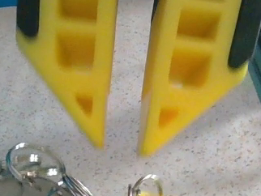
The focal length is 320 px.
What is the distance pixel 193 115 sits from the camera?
0.289 feet

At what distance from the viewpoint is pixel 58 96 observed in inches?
3.44

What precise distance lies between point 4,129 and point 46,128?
0.184ft

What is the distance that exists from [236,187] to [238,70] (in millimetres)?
261

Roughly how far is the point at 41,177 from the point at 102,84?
287mm

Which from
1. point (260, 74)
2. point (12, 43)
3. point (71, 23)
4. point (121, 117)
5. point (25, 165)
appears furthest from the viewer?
point (12, 43)

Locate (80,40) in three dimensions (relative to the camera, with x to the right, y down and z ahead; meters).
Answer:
(-0.014, -0.016, 0.086)

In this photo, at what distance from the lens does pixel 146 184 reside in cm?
32.7

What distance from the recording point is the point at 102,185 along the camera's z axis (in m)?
0.331

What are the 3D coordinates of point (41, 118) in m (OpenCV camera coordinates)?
(-0.115, 0.027, 0.407)

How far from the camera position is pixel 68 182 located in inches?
13.14

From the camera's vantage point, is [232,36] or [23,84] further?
[23,84]

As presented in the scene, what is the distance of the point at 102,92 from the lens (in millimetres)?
86

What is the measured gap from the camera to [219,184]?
32.0 centimetres

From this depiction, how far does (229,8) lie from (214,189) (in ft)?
0.875

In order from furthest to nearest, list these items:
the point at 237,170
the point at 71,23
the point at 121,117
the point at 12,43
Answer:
the point at 12,43 > the point at 121,117 > the point at 237,170 > the point at 71,23

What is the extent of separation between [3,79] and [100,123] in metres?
0.429

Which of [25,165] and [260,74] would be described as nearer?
[25,165]

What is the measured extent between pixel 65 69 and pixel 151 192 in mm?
259

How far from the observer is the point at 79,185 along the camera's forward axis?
0.331 metres

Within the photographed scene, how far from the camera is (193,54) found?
86 millimetres

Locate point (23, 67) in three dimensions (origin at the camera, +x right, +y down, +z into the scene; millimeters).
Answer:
(-166, -47, 488)

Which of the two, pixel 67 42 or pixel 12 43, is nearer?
pixel 67 42
